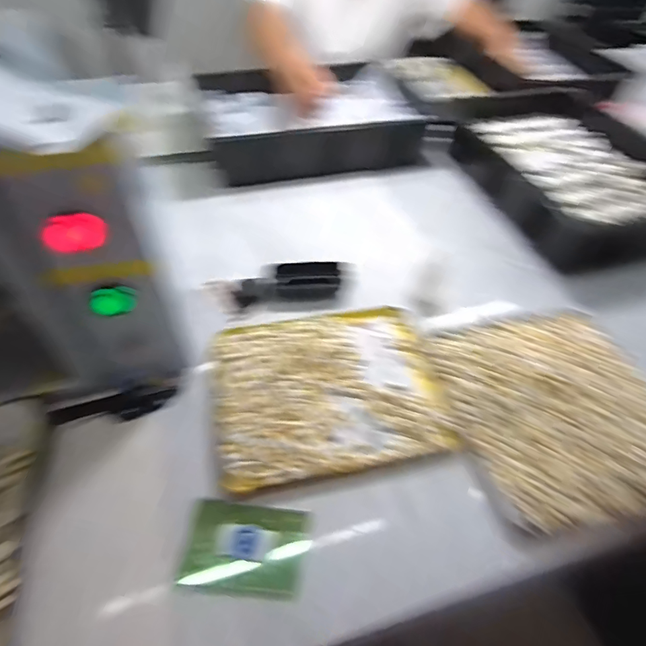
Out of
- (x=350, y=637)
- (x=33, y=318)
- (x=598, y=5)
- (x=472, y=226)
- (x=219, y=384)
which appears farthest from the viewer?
(x=598, y=5)

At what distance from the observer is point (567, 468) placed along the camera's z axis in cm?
38.2

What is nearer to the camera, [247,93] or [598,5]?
[247,93]

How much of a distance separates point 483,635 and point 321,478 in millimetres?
1091

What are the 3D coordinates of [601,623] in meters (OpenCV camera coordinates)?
(0.758, 0.817, 1.074)

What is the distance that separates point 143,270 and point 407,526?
0.32 metres

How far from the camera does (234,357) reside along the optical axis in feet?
1.52

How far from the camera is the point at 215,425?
1.348 ft

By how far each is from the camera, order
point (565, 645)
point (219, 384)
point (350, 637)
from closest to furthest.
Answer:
point (350, 637), point (219, 384), point (565, 645)

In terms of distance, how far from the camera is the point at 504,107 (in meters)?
0.83

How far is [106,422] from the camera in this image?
0.42m

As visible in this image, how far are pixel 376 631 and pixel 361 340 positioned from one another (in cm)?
28.8

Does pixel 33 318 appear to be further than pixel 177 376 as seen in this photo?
No

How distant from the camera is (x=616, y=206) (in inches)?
24.43

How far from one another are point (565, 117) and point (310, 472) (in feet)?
2.88

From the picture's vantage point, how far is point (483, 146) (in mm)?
743

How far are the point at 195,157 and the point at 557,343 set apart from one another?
2.235 ft

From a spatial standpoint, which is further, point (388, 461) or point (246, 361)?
point (246, 361)

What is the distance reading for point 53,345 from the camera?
38.7 cm

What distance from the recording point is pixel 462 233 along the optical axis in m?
0.79

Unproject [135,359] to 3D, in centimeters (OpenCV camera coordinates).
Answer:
(-18.6, 3.7, 40.4)

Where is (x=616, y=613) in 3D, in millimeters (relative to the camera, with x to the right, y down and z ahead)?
(786, 778, 1057)

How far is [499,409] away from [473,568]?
159 millimetres
